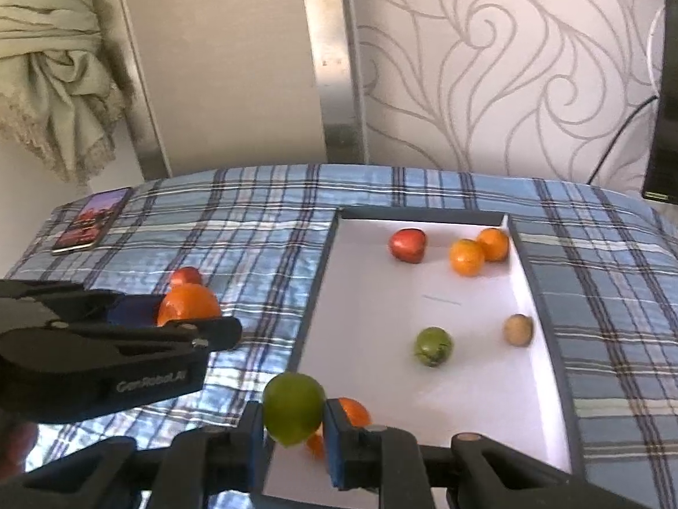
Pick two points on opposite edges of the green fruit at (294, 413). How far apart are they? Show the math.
True span: about 2.5 cm
Opposite edges: (294, 372), (294, 444)
Span in the image = 444 - 372 = 72 px
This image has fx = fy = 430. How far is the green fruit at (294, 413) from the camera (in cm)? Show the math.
Distance = focal length * true span / span in the image = 430 * 2.5 / 72 = 14.9 cm
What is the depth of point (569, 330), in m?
0.301
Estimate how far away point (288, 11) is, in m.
0.492
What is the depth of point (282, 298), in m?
0.384
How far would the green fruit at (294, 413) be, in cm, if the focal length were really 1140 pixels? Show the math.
Distance = focal length * true span / span in the image = 1140 * 2.5 / 72 = 39.6 cm
